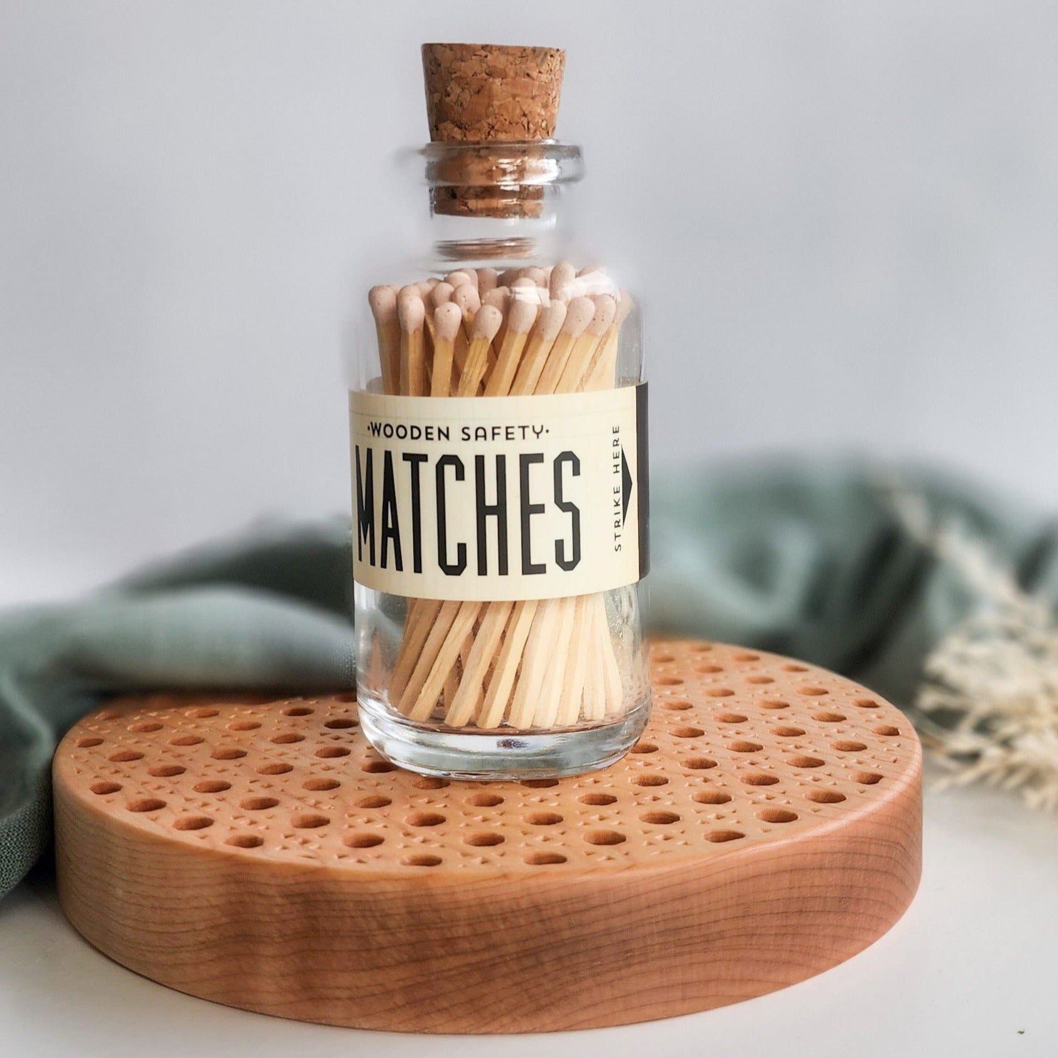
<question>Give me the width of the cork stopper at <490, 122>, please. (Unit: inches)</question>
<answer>0.6 inches.</answer>
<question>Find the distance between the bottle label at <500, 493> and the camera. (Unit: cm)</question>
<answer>26.0 centimeters.</answer>
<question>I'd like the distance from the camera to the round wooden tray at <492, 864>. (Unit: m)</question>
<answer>0.242 meters.</answer>
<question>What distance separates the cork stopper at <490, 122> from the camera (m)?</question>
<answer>0.263 meters.</answer>
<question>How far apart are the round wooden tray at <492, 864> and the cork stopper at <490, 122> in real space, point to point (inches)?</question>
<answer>3.4 inches.</answer>
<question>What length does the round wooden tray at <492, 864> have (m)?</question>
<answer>0.096 meters.</answer>
